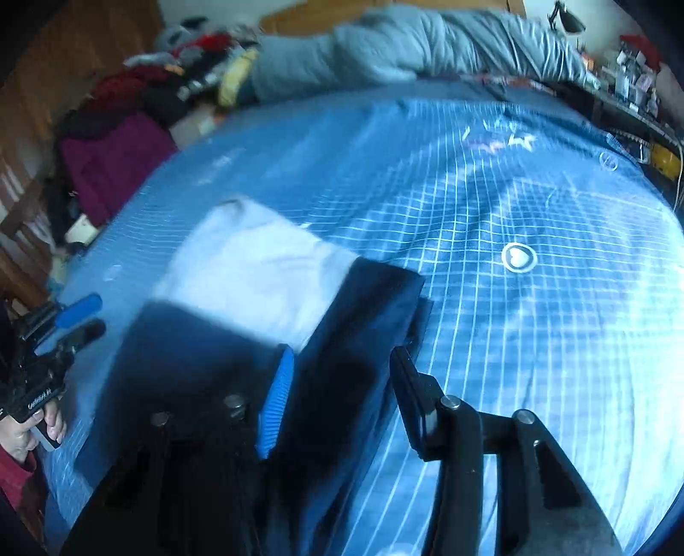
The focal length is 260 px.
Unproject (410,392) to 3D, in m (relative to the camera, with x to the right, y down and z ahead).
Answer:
(0.025, 0.037, 0.083)

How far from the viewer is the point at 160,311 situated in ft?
0.617

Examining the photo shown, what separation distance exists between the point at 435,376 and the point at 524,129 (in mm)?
504

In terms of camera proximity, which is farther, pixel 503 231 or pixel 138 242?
pixel 138 242

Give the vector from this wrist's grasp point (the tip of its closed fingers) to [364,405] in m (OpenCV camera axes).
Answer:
(0.013, 0.029, 0.004)

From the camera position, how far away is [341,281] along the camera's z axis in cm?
19.2

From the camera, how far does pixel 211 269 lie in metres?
0.204

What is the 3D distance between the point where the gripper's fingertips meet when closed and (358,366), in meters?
0.023

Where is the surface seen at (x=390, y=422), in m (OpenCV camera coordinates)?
(0.034, 0.087, 0.148)

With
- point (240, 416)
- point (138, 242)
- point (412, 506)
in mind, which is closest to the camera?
point (240, 416)

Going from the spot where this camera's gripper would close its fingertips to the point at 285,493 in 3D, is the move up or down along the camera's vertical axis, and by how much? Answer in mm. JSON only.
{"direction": "down", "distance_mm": 71}

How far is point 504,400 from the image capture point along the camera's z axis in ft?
0.433

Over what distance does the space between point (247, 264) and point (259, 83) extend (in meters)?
1.102

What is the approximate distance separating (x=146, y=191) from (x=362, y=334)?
0.809 metres

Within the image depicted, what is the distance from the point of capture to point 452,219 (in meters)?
0.242

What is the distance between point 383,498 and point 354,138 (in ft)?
1.615

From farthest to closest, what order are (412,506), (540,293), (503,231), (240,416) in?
(503,231)
(540,293)
(412,506)
(240,416)

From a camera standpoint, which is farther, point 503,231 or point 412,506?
point 503,231

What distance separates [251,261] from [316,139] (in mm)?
369

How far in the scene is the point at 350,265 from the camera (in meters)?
0.202

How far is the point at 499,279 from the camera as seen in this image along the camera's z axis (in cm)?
18.7

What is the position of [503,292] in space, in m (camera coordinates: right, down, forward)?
(0.132, 0.006, 0.179)

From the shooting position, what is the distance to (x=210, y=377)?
5.87 inches

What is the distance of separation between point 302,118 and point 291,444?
70.6 centimetres

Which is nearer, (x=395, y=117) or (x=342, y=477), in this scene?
(x=342, y=477)

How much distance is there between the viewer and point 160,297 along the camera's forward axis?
0.200m

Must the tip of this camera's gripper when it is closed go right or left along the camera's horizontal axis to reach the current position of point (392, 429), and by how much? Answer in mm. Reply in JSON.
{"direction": "right", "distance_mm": 33}
